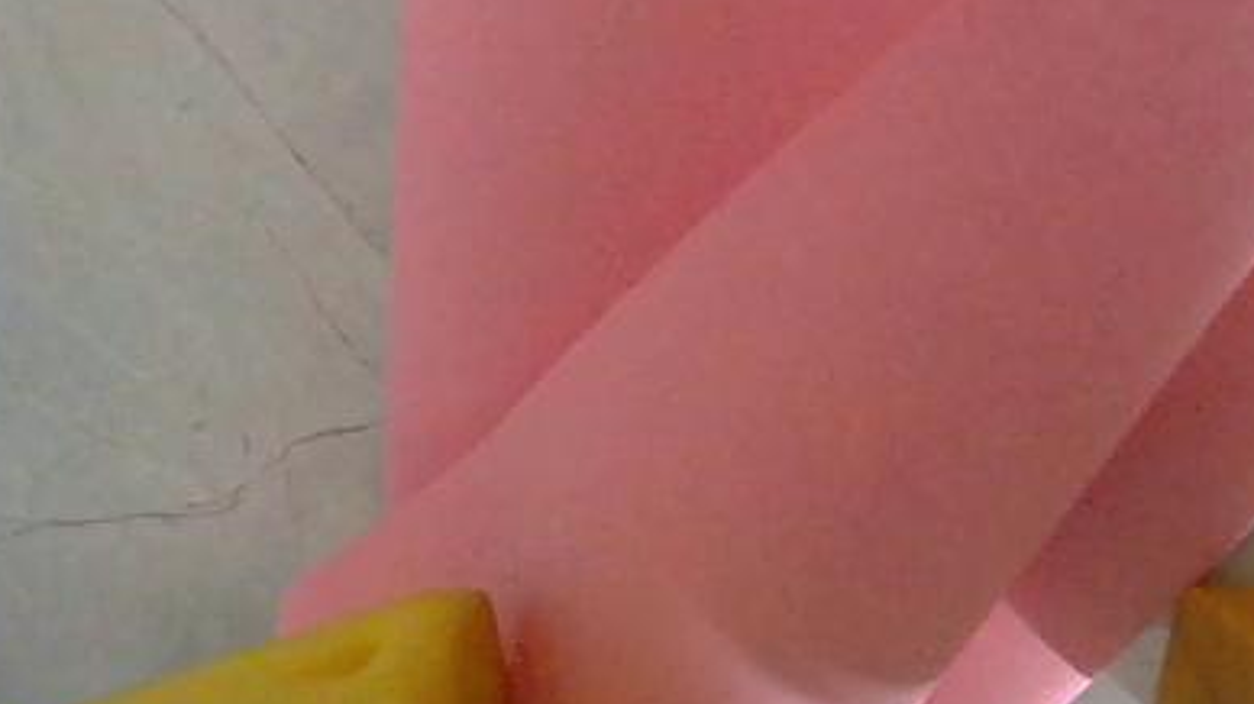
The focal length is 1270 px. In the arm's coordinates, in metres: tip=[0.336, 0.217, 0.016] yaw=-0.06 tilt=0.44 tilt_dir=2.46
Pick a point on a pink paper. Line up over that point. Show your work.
Pink paper: at (751, 498)
Spot straight below the gripper: (839, 657)
Offset right in the picture ~ -0.005 m
Offset up in the picture ~ 0.014 m
Picture right, in the arm's axes = (cos(yaw), sin(yaw)) = (cos(-0.06), sin(-0.06)) = (0.998, -0.060)
Picture up, in the arm's axes = (-sin(yaw), cos(yaw)) = (0.060, 0.998)
Move = offset right * picture right + offset up * picture up = -0.005 * (0.998, -0.060) + 0.014 * (0.060, 0.998) = (-0.004, 0.014) m
Target = tip + move = (0.336, 0.217) + (-0.004, 0.014) = (0.332, 0.231) m
Distance to move = sqrt((-0.004)**2 + 0.014**2) = 0.015 m
Lined up to begin with (within 0.02 m)? 0.015 < 0.02, so yes
